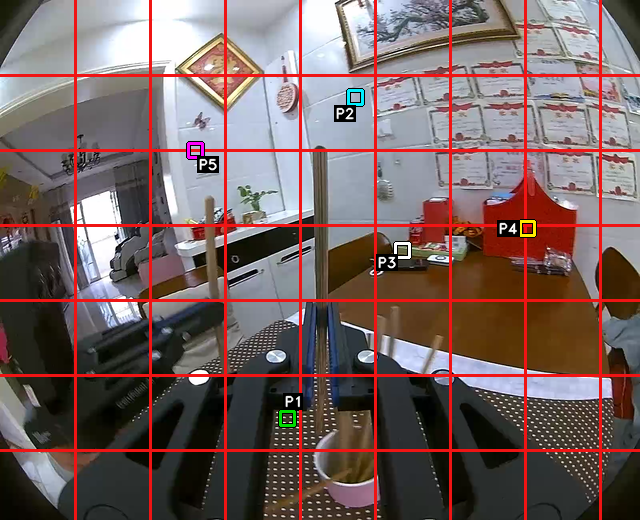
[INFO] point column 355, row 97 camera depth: 1.214 metres
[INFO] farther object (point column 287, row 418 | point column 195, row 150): point column 195, row 150
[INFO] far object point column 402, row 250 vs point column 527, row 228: point column 402, row 250
